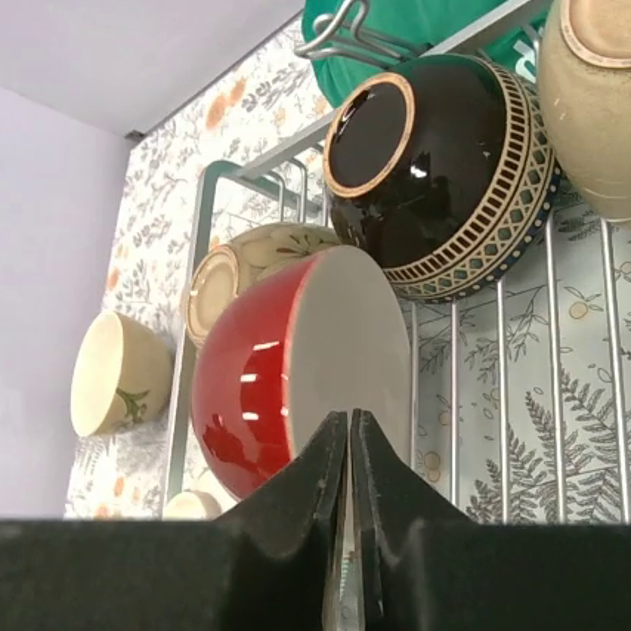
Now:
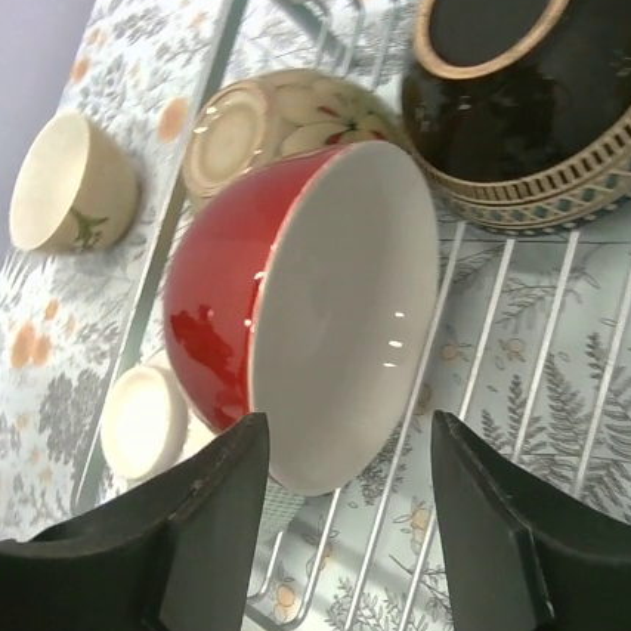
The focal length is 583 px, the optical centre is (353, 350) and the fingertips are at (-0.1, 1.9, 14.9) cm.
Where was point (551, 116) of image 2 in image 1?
[448, 200]
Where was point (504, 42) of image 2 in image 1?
[384, 160]
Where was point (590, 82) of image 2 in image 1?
[463, 167]
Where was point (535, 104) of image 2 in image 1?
[431, 195]
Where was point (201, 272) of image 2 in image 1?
[210, 389]
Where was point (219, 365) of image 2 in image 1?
[240, 458]
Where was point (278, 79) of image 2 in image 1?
[243, 238]
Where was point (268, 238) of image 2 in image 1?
[245, 346]
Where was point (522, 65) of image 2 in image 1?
[399, 170]
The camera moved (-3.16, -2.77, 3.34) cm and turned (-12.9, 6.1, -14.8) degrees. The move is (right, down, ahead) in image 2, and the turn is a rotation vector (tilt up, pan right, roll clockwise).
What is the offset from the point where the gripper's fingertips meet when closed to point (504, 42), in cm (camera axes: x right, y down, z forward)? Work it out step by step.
Match in image 1: (384, 160)
Lens distortion: small
Without the rotation = (384, 160) rotated by (12.9, -6.1, 14.8) degrees = (393, 11)
Parallax in x = 393 - 504 = -111 px
Pixels from centre = 393 - 353 = 40 px
Depth = (focal length * move right - pixels from centre * move ahead) / parallax = (583 * (-3.16) - 40 * 3.34) / (-111) = (-1842.28 - 133.6) / (-111) = -1975.88 / (-111) = 17.8 cm
Right of the camera: about 4.6 cm
Down from the camera: about -9.6 cm
Offset = (right, down, depth) - fingertips = (4.6, -9.6, 17.8) - (-0.1, 1.9, 14.9) = (4.7, -11.5, 2.9) cm
Between the fingers? no
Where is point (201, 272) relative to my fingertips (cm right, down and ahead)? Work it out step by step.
Match in image 1: (210, 389)
Lens distortion: small
Without the rotation = (210, 389) rotated by (12.9, -6.1, 14.8) degrees = (151, 209)
Parallax in y = 209 - 272 = -63 px
Pixels from centre = 209 - 350 = -141 px
Depth = (focal length * move down - pixels from centre * move ahead) / parallax = (583 * (-2.77) - (-141) * 3.34) / (-63) = (-1614.91 - (-470.94)) / (-63) = -1143.97 / (-63) = 18.2 cm
Right of the camera = (x - centre x) * depth / focal length = (201 - 353) * 18.2 / 583 = -4.7 cm
Down from the camera = (y - centre y) * depth / focal length = (272 - 350) * 18.2 / 583 = -2.4 cm
Offset = (right, down, depth) - fingertips = (-4.7, -2.4, 18.2) - (-0.1, 1.9, 14.9) = (-4.6, -4.3, 3.3) cm
Between the fingers? no
